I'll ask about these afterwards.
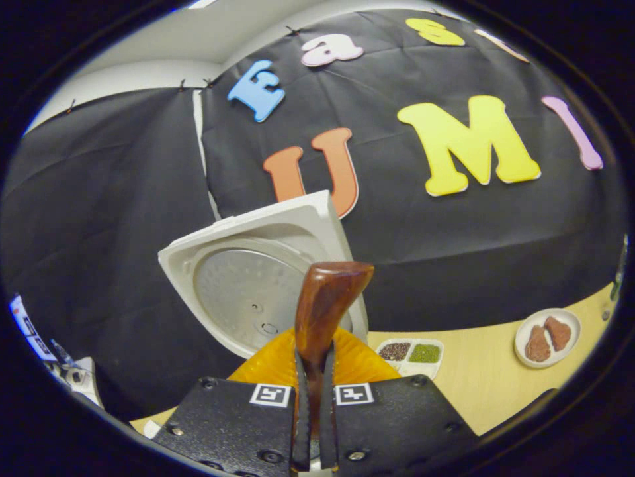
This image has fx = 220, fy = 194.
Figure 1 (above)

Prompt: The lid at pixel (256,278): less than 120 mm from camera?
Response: No

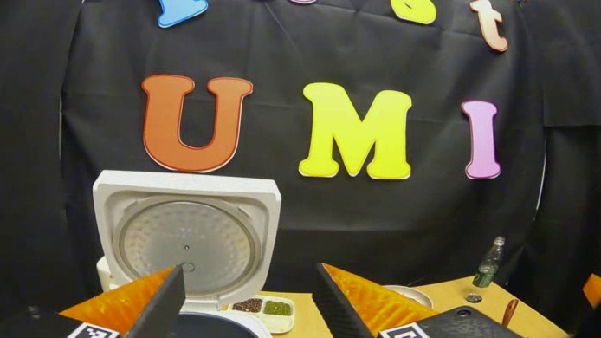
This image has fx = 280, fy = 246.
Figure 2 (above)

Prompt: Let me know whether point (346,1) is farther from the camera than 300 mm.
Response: Yes

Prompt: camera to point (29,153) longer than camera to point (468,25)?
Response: No

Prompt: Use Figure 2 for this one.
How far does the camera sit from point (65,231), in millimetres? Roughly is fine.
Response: About 593 mm

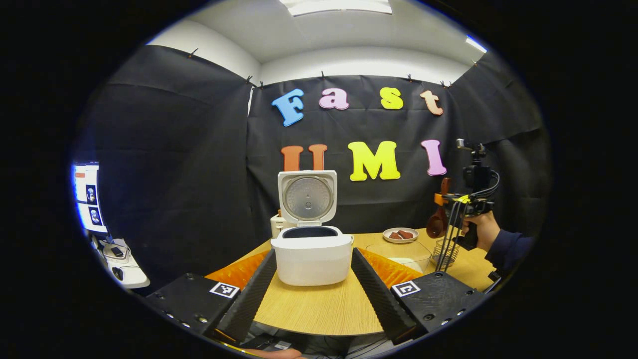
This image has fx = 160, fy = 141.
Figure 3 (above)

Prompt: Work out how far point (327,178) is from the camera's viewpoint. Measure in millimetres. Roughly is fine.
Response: About 605 mm

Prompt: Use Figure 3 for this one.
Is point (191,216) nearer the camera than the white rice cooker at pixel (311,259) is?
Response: No

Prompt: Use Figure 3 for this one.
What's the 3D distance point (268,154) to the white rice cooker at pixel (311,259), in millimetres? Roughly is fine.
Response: About 895 mm

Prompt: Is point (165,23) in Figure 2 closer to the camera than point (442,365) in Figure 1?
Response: No

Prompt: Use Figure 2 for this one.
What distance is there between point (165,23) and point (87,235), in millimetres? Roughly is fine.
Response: About 779 mm

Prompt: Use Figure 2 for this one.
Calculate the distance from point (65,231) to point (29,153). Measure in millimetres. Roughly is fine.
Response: About 298 mm

